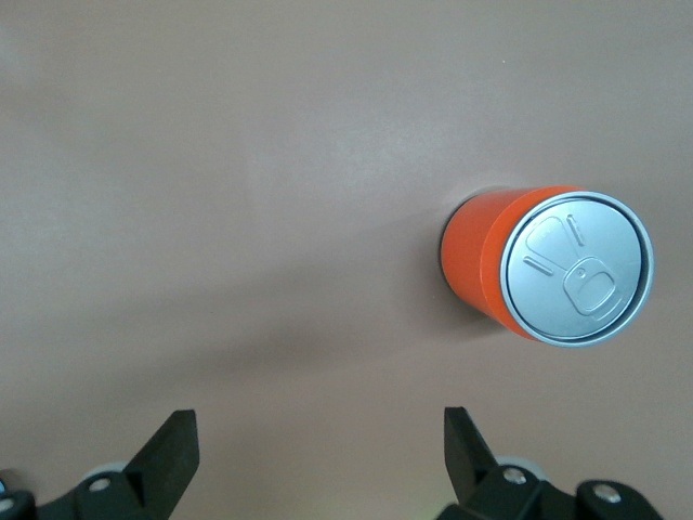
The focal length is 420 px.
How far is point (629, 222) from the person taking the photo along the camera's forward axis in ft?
1.46

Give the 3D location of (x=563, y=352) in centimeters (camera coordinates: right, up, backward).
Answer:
(34.2, -14.5, -66.4)

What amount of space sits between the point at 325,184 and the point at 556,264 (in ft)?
1.07

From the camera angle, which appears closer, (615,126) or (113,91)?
(113,91)

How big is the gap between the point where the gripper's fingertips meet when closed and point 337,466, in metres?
0.57

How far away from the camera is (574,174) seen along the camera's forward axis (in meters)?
0.63

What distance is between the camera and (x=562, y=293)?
44.2 centimetres

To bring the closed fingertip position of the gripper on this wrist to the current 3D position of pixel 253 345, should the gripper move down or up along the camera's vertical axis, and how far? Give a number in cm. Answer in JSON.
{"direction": "down", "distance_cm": 6.7}

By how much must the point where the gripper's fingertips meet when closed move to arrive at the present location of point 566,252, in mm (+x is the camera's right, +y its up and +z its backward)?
(239, 69, -273)

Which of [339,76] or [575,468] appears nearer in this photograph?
[339,76]

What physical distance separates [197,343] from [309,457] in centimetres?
25.3

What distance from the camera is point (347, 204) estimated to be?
2.022 ft

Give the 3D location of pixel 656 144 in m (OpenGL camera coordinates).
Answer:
(0.463, 0.176, -0.625)

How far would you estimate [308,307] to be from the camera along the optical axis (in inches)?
24.97

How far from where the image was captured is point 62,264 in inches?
23.82

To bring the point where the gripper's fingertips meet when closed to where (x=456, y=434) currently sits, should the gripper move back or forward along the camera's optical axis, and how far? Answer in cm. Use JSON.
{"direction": "back", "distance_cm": 3.2}

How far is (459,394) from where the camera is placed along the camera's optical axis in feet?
2.18

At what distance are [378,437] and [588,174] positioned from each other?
0.52 m

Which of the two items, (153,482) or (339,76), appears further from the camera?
(339,76)

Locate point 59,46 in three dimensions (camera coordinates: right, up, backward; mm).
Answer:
(-396, 294, -566)

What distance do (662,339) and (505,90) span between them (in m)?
0.47

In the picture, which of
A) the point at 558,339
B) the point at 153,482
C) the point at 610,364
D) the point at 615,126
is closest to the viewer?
the point at 153,482

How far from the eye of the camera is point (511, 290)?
43.9 centimetres

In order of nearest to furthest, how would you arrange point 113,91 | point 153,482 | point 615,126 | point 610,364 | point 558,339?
point 153,482, point 558,339, point 113,91, point 615,126, point 610,364

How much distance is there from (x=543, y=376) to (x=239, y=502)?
20.79 inches

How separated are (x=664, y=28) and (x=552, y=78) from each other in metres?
0.17

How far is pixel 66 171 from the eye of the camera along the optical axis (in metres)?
0.59
